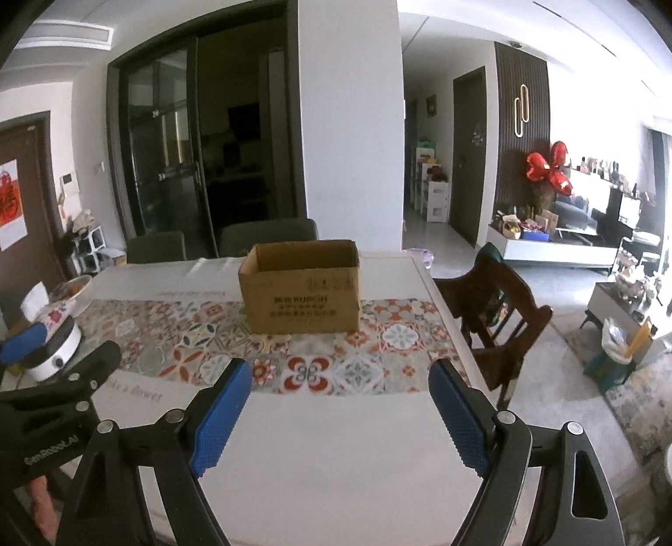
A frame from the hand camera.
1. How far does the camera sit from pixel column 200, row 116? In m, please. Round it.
1.5 m.
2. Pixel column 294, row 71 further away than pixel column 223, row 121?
Nope.
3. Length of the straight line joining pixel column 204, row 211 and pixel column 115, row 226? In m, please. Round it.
0.9 m.
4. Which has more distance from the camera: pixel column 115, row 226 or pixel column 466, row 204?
Pixel column 466, row 204.
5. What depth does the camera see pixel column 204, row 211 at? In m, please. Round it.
1.8 m.
